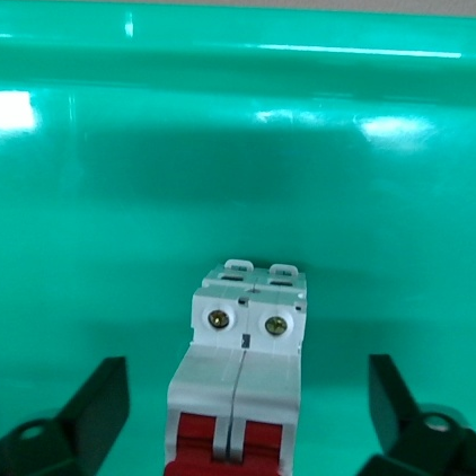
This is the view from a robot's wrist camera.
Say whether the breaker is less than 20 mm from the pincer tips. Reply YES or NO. NO.
